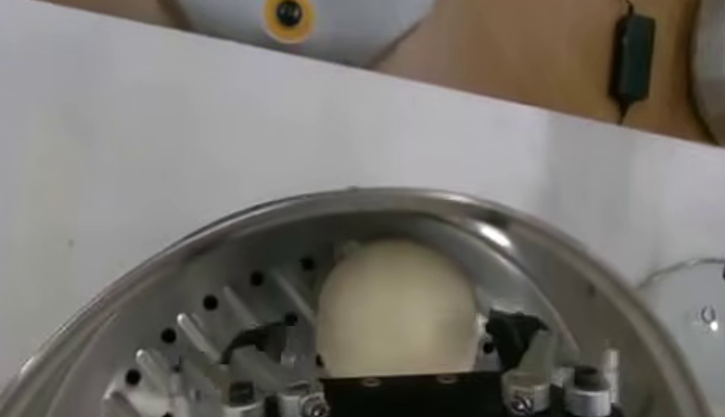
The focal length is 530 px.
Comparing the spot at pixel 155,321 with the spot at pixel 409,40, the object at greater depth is the spot at pixel 409,40.
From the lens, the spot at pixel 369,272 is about 22.5 cm away.
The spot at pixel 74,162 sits 35.8 cm from the camera.
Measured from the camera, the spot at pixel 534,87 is 128.3 cm away.
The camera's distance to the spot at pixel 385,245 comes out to 23.7 cm.
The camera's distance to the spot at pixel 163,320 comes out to 23.2 cm.
